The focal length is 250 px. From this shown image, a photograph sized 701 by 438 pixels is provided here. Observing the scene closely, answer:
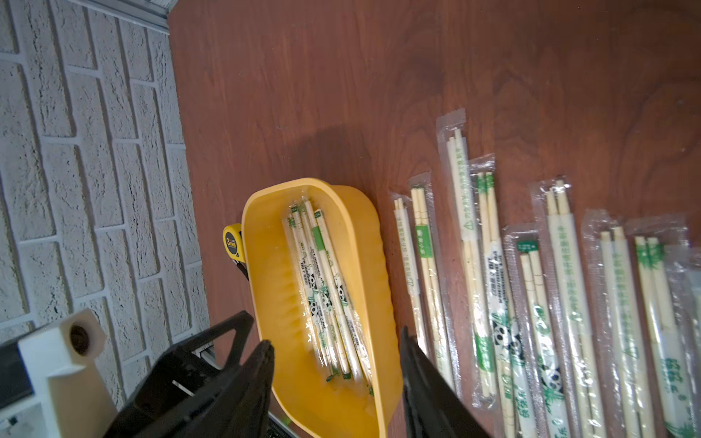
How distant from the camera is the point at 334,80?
0.258 meters

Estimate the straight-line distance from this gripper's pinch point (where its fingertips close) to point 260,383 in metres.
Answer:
0.033

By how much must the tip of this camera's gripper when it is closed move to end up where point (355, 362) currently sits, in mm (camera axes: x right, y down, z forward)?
(15, 105, 186)

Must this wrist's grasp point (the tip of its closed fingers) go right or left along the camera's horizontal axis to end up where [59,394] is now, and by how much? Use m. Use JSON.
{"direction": "left", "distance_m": 0.182}

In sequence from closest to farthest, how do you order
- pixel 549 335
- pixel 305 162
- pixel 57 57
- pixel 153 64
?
pixel 549 335
pixel 305 162
pixel 57 57
pixel 153 64

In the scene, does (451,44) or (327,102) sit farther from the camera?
(327,102)

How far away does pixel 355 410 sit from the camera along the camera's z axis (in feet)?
0.874

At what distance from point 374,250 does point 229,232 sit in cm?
26.9

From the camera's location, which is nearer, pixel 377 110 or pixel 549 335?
pixel 549 335

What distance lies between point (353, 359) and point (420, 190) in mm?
194

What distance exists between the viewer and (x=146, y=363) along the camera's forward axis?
55.0cm

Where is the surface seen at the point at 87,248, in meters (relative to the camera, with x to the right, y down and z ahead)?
(-0.491, 0.057, 0.475)

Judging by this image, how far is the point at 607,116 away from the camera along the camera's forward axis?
0.142m

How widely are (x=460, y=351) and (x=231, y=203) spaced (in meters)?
0.381

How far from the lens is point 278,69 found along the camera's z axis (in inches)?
12.20

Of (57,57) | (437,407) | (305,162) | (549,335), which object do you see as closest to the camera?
(437,407)

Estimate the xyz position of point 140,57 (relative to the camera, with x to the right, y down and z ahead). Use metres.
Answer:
(-0.432, -0.320, 0.527)

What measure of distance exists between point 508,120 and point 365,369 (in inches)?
10.20

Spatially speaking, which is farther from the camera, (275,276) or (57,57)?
(57,57)

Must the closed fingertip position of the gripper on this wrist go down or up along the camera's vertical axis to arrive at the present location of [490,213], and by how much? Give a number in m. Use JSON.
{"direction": "up", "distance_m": 0.053}

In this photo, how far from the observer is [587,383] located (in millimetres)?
161

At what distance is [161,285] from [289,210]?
1.505 feet

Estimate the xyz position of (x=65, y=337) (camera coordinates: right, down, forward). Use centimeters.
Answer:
(-17.8, 7.3, 15.9)

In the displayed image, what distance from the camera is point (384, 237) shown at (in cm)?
24.5

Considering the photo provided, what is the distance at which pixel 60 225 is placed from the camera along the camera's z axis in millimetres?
448

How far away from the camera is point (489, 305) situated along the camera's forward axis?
7.50 inches

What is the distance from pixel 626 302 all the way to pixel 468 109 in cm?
14.8
